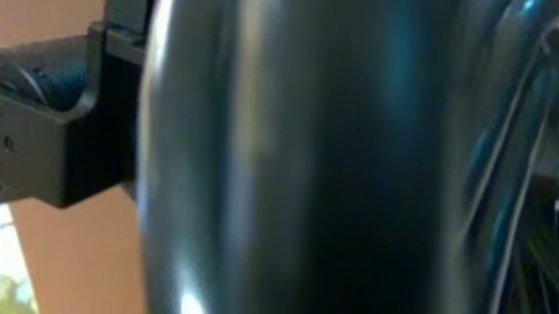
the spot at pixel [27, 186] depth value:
269 mm
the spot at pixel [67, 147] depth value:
254 mm
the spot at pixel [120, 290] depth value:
1013 mm
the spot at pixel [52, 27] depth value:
903 mm
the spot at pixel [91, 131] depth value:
258 mm
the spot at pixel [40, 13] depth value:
896 mm
